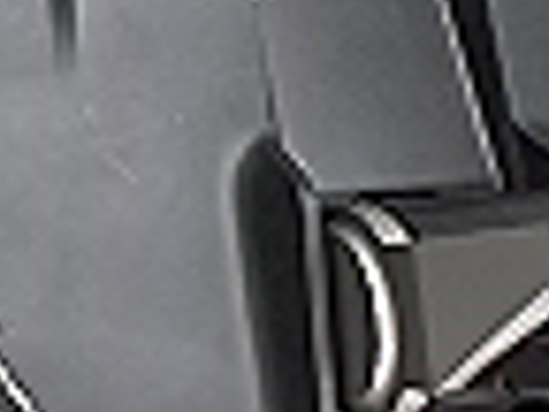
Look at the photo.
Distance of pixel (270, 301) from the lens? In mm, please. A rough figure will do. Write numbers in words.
Four hundred nineteen millimetres
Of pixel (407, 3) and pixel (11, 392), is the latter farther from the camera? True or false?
False
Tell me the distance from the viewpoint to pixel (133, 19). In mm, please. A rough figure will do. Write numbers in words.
Four hundred thirty-eight millimetres
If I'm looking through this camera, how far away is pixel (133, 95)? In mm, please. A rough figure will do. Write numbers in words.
Four hundred twenty-eight millimetres
